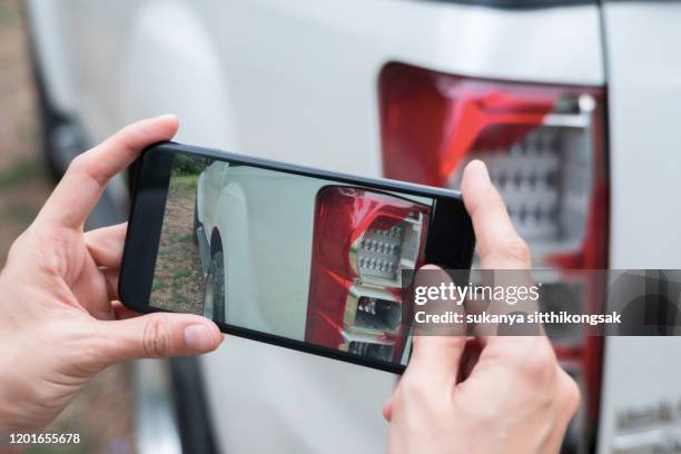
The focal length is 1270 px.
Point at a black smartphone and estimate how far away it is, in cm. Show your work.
Pixel: (286, 249)
Opposite edges: (129, 226), (470, 266)
Size in pixels = sqrt((470 - 129)^2 + (266 - 226)^2) = 343 px
Actual size: about 14.9 cm
Distance from the camera = focal length * actual size / size in pixels = 1270 * 14.9 / 343 = 55.2 cm
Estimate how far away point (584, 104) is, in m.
0.57
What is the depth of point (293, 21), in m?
0.63
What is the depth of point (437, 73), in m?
0.57
